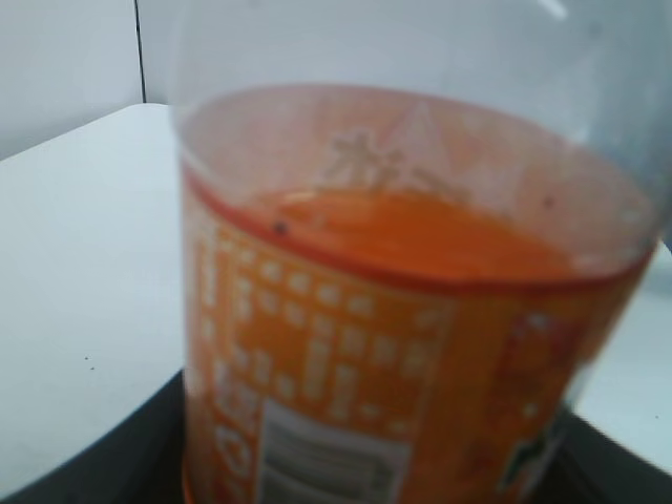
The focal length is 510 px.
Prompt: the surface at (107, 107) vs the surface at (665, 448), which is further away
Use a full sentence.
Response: Of the surface at (107, 107) and the surface at (665, 448), the more remote from the camera is the surface at (107, 107).

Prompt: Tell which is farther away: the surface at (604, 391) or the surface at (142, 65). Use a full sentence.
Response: Ranking the surface at (604, 391) and the surface at (142, 65) by depth, the farther comes out as the surface at (142, 65).

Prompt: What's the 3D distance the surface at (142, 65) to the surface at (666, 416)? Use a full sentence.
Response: The distance separating the surface at (142, 65) and the surface at (666, 416) is roughly 700 mm.

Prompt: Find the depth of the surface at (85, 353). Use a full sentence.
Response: The surface at (85, 353) has a depth from the camera of 267 mm.

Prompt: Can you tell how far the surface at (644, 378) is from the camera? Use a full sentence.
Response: Along the camera's viewing axis, the surface at (644, 378) is 288 mm out.

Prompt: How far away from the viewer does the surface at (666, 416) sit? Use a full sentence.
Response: As far as I can tell, the surface at (666, 416) is 262 mm from the camera.

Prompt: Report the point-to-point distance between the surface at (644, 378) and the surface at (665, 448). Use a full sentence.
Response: Measured point to point, the surface at (644, 378) and the surface at (665, 448) are 52 mm apart.

